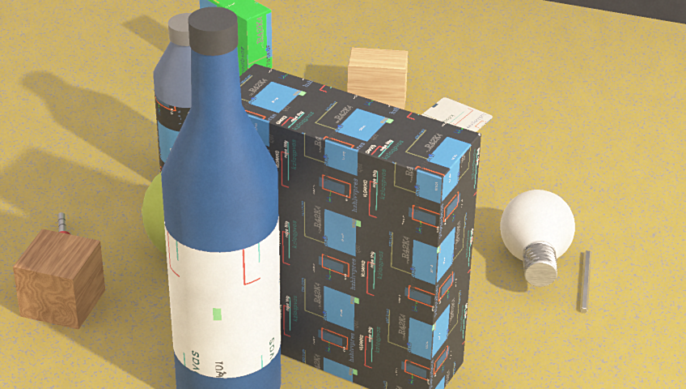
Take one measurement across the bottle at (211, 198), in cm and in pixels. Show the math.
Real size ≈ 7.5 cm
Endpoints: (162, 199), (278, 197)
Size in the image = √((278 - 162)² + (199 - 197)²) = 116 px
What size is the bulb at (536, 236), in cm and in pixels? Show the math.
Real size ≈ 5.5 cm
Endpoints: (501, 221), (566, 249)
Size in the image = √((566 - 501)² + (249 - 221)²) = 71 px
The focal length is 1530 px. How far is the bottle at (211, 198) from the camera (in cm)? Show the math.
Depth = focal length × real size / size in the image = 1530 × 7.5 / 116 = 98.9 cm
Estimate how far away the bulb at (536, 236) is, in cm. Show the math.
Depth = focal length × real size / size in the image = 1530 × 5.5 / 71 = 118.5 cm
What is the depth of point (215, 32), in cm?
91.6
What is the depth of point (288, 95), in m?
1.04
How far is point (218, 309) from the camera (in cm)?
101.5
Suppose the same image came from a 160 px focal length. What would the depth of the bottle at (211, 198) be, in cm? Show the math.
Depth = focal length × real size / size in the image = 160 × 7.5 / 116 = 10.3 cm
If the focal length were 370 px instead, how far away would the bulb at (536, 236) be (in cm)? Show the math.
Depth = focal length × real size / size in the image = 370 × 5.5 / 71 = 28.7 cm
